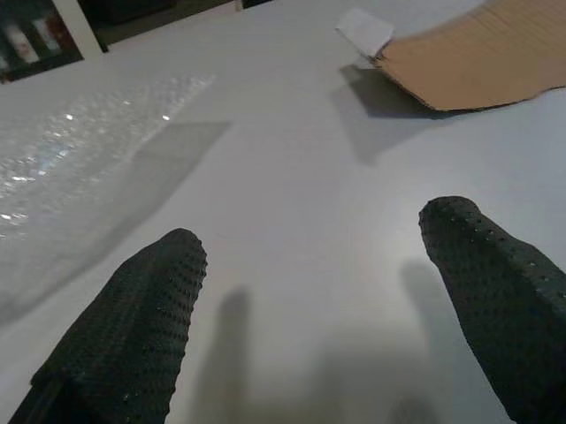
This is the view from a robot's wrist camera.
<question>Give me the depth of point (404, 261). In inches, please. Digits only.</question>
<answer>5.7</answer>
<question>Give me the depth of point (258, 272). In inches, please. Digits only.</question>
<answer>6.1</answer>
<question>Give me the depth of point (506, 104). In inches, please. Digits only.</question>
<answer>8.5</answer>
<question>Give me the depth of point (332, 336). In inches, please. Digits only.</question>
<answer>5.0</answer>
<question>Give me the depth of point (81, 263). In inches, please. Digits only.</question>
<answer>6.8</answer>
